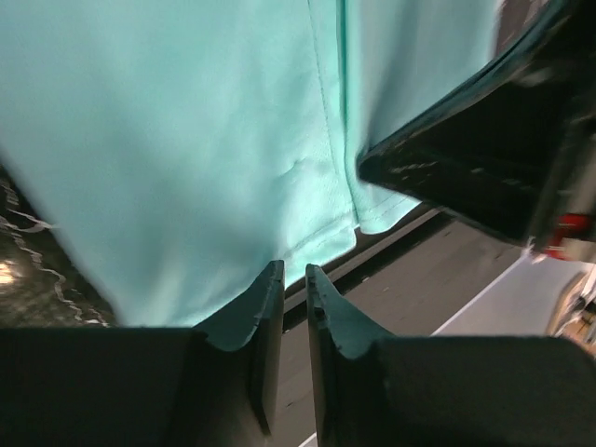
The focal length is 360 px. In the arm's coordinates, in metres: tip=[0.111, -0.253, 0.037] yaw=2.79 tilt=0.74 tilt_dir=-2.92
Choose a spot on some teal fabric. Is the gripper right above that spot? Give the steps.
Teal fabric: pixel (187, 135)
Going straight down, the gripper lands at: (268, 253)
Offset right in the picture ≈ -0.028 m
Offset up in the picture ≈ 0.056 m
Picture right, in the arm's axes = (cos(yaw), sin(yaw)) = (cos(2.79), sin(2.79)) = (-0.939, 0.344)
Picture up, in the arm's axes = (-sin(yaw), cos(yaw)) = (-0.344, -0.939)
Move = offset right × picture right + offset up × picture up = -0.028 × (-0.939, 0.344) + 0.056 × (-0.344, -0.939) = (0.007, -0.062) m
Target = tip + move = (0.111, -0.253) + (0.007, -0.062) = (0.118, -0.315) m
Length of the move = √(0.007² + (-0.062)²) = 0.062 m
Lined up (within 0.02 m)? 0.062 ≥ 0.02, so no
